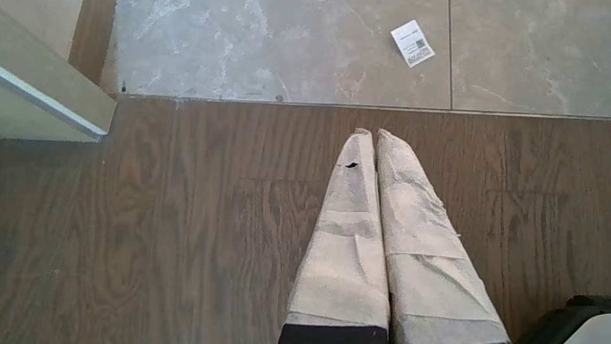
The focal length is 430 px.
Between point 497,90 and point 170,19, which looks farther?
point 170,19

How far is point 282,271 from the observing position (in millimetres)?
639

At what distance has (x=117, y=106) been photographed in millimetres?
725

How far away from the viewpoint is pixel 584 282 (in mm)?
606

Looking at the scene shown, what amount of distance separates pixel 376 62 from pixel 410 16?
0.110 metres

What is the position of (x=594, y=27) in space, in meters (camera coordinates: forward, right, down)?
(0.703, 0.504, -0.253)

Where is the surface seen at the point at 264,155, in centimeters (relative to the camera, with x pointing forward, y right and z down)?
(68.8, -6.6, -2.6)

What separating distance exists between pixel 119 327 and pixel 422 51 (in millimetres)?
645

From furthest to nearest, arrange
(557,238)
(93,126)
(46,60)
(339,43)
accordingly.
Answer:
1. (339,43)
2. (93,126)
3. (557,238)
4. (46,60)

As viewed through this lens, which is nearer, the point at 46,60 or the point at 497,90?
the point at 46,60

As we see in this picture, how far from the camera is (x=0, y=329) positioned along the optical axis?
66.2 cm

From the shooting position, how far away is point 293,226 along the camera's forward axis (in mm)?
655

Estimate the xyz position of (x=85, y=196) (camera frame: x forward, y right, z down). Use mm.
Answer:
(693, -347, 38)

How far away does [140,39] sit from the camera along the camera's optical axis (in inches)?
29.92

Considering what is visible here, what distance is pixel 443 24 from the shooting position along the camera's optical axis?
726mm

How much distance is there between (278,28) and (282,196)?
0.987 ft

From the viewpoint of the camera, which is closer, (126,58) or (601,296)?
(601,296)

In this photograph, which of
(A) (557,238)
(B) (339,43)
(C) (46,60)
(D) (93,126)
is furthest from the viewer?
(B) (339,43)

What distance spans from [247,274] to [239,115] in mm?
256

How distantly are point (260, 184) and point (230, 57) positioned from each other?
9.17 inches

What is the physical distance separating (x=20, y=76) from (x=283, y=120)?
0.352m

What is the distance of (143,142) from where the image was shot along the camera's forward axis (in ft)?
2.317

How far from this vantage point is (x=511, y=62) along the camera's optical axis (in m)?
0.699
